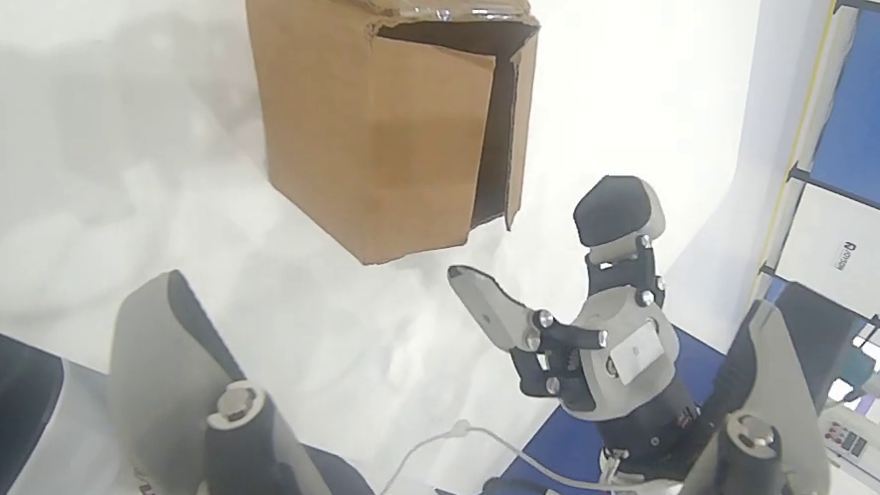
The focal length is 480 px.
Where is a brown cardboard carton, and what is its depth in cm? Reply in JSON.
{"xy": [395, 101], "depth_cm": 14.7}
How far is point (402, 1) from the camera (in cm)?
13.5
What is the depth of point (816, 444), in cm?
8.4
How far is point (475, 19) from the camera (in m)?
0.152
